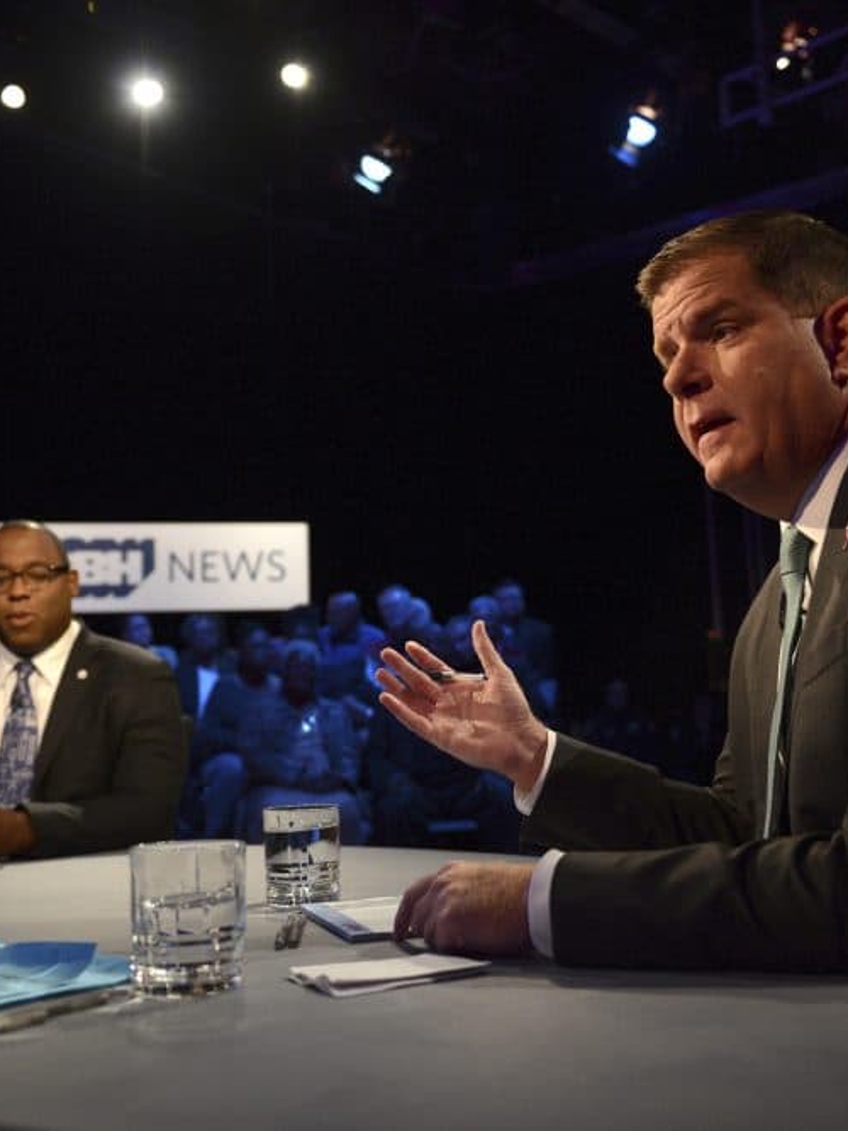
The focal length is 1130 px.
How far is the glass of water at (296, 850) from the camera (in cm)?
145.2
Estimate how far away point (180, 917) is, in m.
0.99
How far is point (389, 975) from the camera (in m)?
0.97
